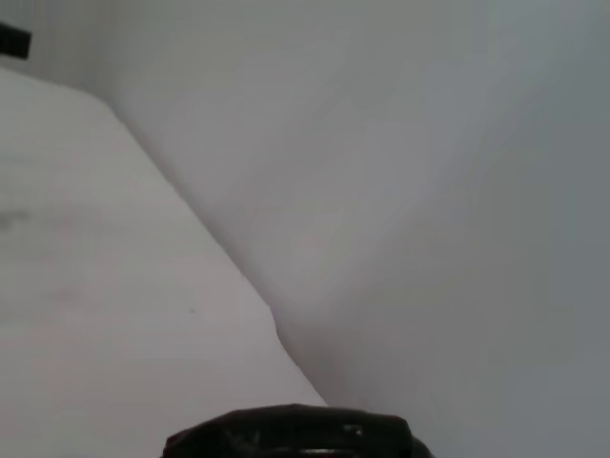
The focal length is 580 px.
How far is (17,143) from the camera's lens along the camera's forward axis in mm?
522

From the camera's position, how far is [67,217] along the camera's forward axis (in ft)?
1.552

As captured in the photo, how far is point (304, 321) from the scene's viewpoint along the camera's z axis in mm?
537

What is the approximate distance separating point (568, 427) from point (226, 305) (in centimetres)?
28.0

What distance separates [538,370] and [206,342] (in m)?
0.244

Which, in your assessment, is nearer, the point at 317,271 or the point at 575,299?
the point at 575,299

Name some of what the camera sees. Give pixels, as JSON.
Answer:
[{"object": "teapot", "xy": [290, 433]}]

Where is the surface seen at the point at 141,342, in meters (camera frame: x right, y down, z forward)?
(-0.118, 0.078, 0.404)

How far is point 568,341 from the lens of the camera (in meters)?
0.399

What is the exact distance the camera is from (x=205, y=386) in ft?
1.330

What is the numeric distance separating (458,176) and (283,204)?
0.178 metres

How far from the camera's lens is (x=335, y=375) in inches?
20.25

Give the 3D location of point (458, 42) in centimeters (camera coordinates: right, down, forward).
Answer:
(11.4, -14.5, 44.9)

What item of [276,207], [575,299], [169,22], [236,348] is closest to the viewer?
[575,299]

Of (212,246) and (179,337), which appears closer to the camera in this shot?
(179,337)

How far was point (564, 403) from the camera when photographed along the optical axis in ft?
1.312

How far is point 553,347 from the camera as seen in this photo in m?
0.405

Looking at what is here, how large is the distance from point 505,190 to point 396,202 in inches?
3.58
